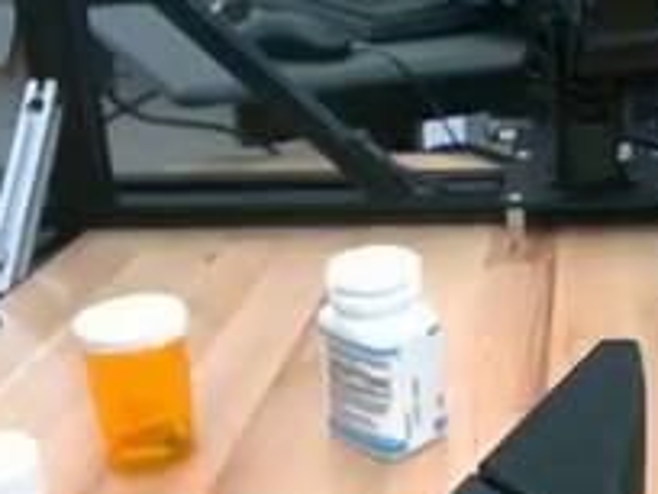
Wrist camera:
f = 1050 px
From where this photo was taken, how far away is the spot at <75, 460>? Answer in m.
0.512 m

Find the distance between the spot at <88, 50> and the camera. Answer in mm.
783 mm

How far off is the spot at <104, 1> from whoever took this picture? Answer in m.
0.798 m

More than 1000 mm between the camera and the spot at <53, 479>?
No

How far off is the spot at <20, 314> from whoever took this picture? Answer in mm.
689 mm

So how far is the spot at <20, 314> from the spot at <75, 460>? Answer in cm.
19.8 cm

